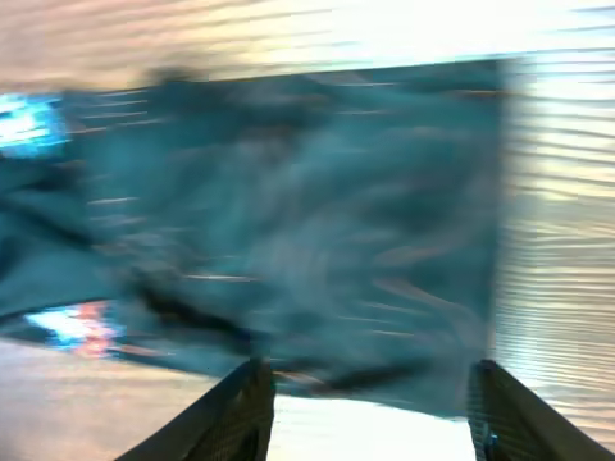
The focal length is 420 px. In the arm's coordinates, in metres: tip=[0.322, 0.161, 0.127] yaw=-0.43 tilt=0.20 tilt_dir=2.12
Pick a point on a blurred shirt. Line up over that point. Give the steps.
Blurred shirt: at (295, 204)
Where the gripper would land: (414, 217)
Offset right in the image ≈ -0.067 m
Offset up in the image ≈ 0.004 m
Image right, in the arm's axes = (cos(yaw), sin(yaw)) = (cos(-0.43), sin(-0.43)) = (0.909, -0.417)
Image up, in the arm's axes = (-sin(yaw), cos(yaw)) = (0.417, 0.909)
Move = offset right × image right + offset up × image up = -0.067 × (0.909, -0.417) + 0.004 × (0.417, 0.909) = (-0.059, 0.032) m
Target = tip + move = (0.322, 0.161) + (-0.059, 0.032) = (0.263, 0.193) m
Length of the move = √((-0.059)² + 0.032²) = 0.067 m
Lined up before the move (within 0.02 m)? 0.067 ≥ 0.02, so no
